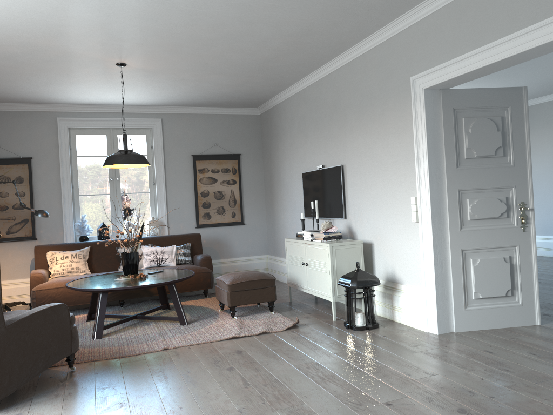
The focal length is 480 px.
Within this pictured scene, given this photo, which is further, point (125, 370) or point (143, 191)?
point (143, 191)

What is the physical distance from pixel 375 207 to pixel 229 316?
1.89 metres

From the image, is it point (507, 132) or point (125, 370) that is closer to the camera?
point (125, 370)

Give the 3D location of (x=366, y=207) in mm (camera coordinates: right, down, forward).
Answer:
(939, 29, 4974)

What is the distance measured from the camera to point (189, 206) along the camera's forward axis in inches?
291

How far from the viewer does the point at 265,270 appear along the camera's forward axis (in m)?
7.77

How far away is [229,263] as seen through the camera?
24.8ft

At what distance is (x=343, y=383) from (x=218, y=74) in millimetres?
3878

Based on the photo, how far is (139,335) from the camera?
4512 mm

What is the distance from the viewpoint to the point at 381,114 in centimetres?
464

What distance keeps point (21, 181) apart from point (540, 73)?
7.21m

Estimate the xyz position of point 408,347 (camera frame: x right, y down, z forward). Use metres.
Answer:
(1.03, 1.11, 3.73)

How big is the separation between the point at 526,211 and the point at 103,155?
5.53 m

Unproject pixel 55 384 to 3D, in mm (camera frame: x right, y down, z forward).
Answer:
(-1549, 1264, 3363)

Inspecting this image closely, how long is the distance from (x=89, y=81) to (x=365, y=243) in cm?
370

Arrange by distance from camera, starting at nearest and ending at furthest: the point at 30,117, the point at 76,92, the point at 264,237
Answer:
the point at 76,92 < the point at 30,117 < the point at 264,237

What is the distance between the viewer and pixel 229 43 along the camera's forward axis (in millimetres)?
4594

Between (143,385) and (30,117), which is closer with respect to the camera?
(143,385)

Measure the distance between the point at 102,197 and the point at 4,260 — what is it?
1507 millimetres

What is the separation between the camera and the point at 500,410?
8.41ft

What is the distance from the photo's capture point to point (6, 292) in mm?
6423

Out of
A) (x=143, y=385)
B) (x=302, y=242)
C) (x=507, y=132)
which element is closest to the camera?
(x=143, y=385)

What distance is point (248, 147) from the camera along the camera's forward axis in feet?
25.4
